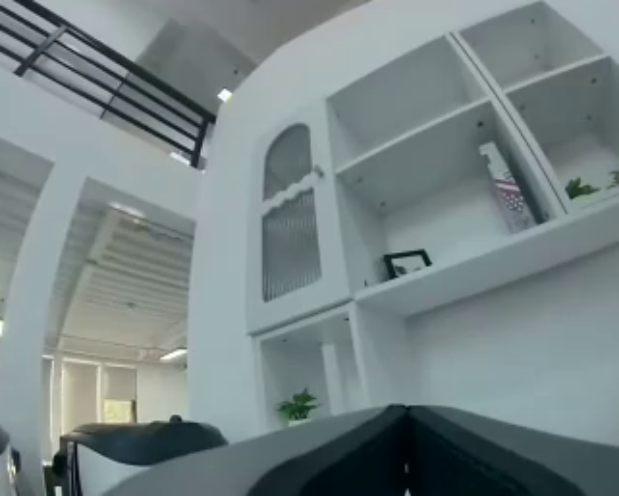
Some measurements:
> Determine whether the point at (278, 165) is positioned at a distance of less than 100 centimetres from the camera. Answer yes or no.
Yes.
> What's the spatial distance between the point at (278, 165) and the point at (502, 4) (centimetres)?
114.8 centimetres.
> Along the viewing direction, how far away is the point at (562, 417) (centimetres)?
39.5 centimetres.
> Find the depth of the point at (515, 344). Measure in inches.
20.3 inches.
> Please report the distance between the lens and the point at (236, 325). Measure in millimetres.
1314 millimetres.
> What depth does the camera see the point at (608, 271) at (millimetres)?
408 millimetres.
